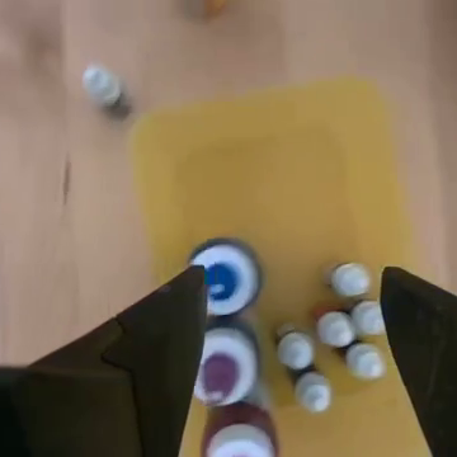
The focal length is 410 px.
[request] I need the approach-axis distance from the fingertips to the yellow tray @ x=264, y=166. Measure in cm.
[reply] 16.3 centimeters
